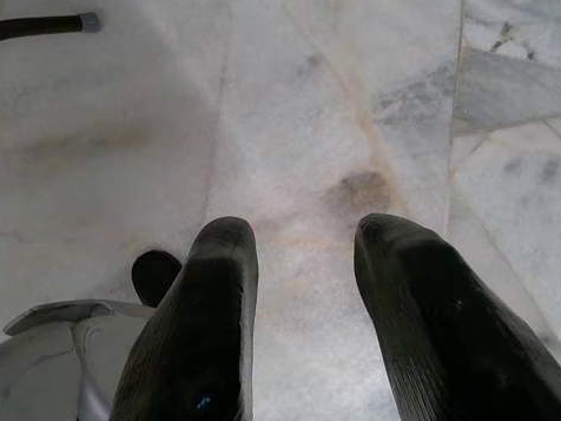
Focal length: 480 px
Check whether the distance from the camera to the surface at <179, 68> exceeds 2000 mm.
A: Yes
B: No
B
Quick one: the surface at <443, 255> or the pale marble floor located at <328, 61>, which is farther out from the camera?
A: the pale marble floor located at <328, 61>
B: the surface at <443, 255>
A
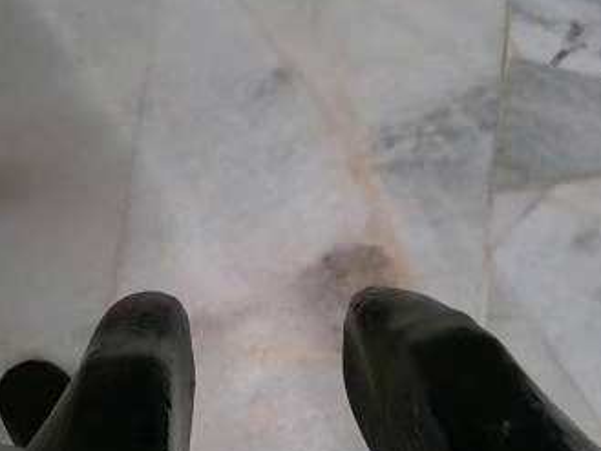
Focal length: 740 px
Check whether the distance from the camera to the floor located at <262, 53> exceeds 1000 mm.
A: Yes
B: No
B
